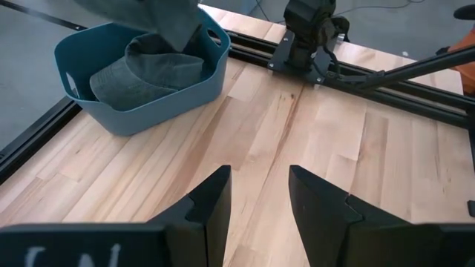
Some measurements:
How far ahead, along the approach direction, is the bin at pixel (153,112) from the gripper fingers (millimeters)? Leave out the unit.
303
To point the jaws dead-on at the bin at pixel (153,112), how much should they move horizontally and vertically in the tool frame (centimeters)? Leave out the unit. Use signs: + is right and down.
(-15.9, 4.7)
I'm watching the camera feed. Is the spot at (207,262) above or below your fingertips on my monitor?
below
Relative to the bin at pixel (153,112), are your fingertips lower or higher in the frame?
lower
